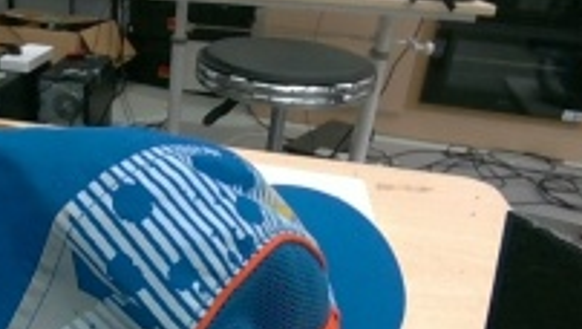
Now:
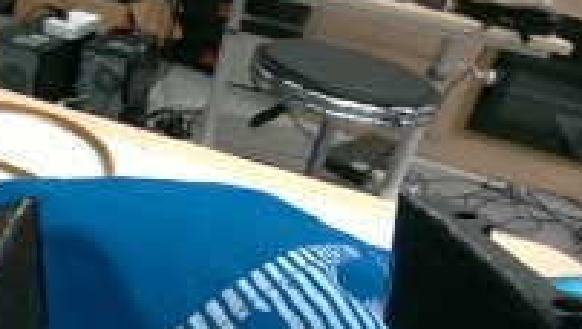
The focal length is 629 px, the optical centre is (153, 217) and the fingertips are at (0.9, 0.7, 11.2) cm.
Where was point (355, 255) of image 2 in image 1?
[214, 153]
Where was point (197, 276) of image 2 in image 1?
[81, 167]
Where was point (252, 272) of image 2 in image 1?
[122, 161]
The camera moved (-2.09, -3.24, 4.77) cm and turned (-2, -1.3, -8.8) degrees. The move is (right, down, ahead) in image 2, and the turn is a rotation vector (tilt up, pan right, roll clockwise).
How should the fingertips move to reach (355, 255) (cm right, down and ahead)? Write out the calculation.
Match in image 1: (214, 153)
Lens distortion: small
Corrected for the turn = (214, 153) rotated by (2, 1.3, 8.8) degrees = (239, 142)
Disparity in x = 239 - 355 = -116 px
Pixels from centre = 239 - 153 = 86 px
Depth = (focal length * move right - pixels from centre * move ahead) / disparity = (629 * (-2.09) - 86 * 4.77) / (-116) = (-1314.61 - 410.22) / (-116) = -1724.83 / (-116) = 14.9 cm
Right of the camera = (x - centre x) * depth / focal length = (355 - 153) * 14.9 / 629 = 4.8 cm
Down from the camera = (y - centre y) * depth / focal length = (255 - 217) * 14.9 / 629 = 0.9 cm
From the fingertips = (right, down, depth) - fingertips = (4.8, 0.9, 14.9) - (0.9, 0.7, 11.2) = (3.9, 0.2, 3.7) cm
Would the fingertips close on that exact spot? no
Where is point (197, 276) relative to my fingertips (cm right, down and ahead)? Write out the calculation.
Match in image 1: (81, 167)
Lens distortion: small
Corrected for the turn = (81, 167) rotated by (2, 1.3, 8.8) degrees = (105, 136)
Disparity in y = 136 - 276 = -140 px
Pixels from centre = 136 - 217 = -81 px
Depth = (focal length * move down - pixels from centre * move ahead) / disparity = (629 * (-3.24) - (-81) * 4.77) / (-140) = (-2037.96 - (-386.37)) / (-140) = -1651.59 / (-140) = 11.8 cm
Right of the camera = (x - centre x) * depth / focal length = (197 - 153) * 11.8 / 629 = 0.8 cm
Down from the camera = (y - centre y) * depth / focal length = (276 - 217) * 11.8 / 629 = 1.1 cm
From the fingertips = (right, down, depth) - fingertips = (0.8, 1.1, 11.8) - (0.9, 0.7, 11.2) = (-0.1, 0.4, 0.6) cm
Would the fingertips close on that exact spot? yes
